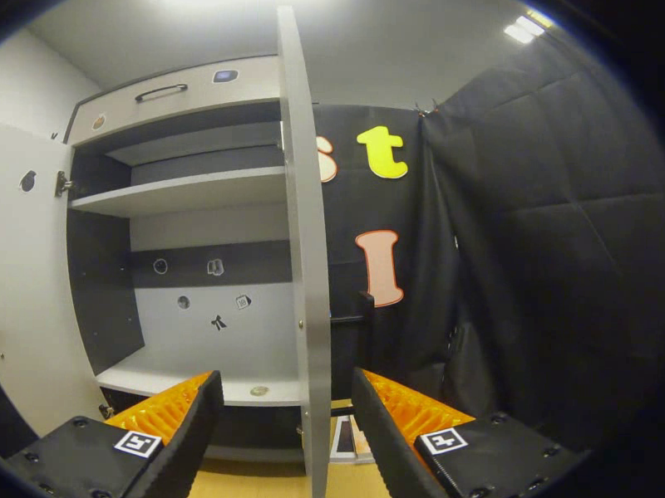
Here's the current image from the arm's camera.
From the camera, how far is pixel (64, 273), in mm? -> 309 millimetres
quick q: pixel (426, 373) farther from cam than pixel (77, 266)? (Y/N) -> Y
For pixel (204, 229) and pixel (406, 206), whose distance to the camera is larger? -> pixel (406, 206)
